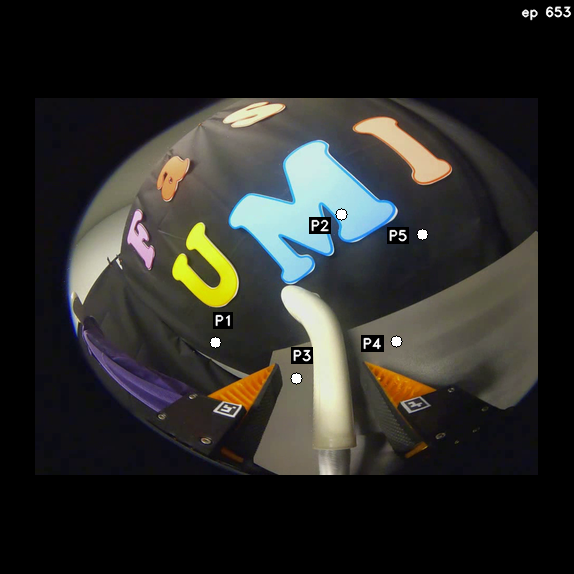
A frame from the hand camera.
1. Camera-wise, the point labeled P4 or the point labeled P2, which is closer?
Should be the point labeled P4.
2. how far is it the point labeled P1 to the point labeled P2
It comes to 79.0cm.
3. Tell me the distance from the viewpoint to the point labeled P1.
Depth: 74.3cm.
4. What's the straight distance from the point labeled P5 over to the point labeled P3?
Just about 42.9cm.
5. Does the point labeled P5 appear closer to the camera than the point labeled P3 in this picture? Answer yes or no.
No
